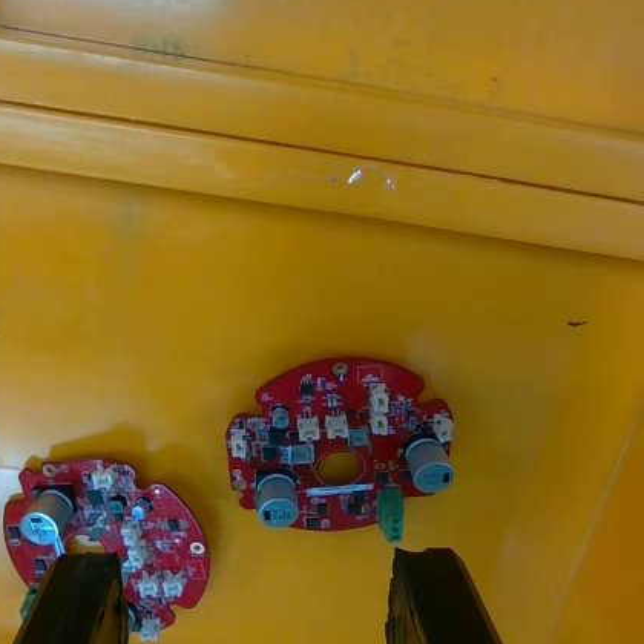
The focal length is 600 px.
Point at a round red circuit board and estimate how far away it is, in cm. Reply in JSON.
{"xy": [298, 425], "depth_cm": 23.6}
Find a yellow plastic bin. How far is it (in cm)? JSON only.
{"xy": [149, 128], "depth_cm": 15.4}
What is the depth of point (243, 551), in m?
0.27
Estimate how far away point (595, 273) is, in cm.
23.8
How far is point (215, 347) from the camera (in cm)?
24.2
